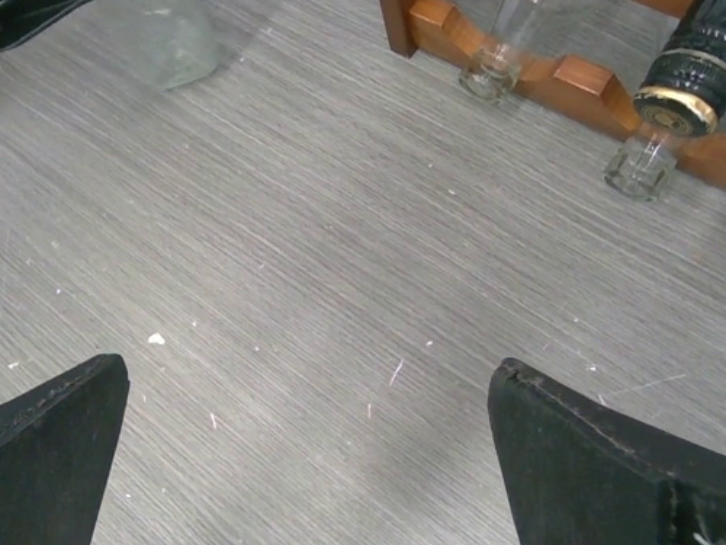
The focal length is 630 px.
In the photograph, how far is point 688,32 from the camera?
22.0 cm

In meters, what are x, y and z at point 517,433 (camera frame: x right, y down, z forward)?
(0.031, 0.033, 0.130)

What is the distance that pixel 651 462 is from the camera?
85mm

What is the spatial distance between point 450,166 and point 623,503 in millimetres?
313

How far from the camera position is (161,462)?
1.215ft

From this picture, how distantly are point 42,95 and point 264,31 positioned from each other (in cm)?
17.4

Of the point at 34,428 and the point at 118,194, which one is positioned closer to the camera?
the point at 34,428

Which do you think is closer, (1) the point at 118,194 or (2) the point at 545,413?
(2) the point at 545,413

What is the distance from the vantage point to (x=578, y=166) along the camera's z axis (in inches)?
14.64

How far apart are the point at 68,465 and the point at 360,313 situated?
0.266 m

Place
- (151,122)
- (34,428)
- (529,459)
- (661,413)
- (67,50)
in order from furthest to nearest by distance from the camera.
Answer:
(67,50) → (151,122) → (661,413) → (529,459) → (34,428)

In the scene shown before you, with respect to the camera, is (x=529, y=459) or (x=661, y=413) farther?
(x=661, y=413)

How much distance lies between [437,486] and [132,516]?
18.4cm

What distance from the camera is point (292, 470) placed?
35.7 cm

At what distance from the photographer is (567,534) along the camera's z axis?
0.343ft

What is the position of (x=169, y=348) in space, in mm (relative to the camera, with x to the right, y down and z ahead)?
(-123, 48, 387)

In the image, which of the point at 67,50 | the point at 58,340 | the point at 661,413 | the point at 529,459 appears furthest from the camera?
the point at 67,50

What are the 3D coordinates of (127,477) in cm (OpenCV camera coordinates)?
(-14.5, 12.6, 37.1)

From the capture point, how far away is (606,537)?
0.301ft

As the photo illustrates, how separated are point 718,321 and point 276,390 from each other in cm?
24.2

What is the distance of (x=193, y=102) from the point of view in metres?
0.426

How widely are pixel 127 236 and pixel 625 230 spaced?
1.007 ft

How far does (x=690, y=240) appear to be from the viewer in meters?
0.352
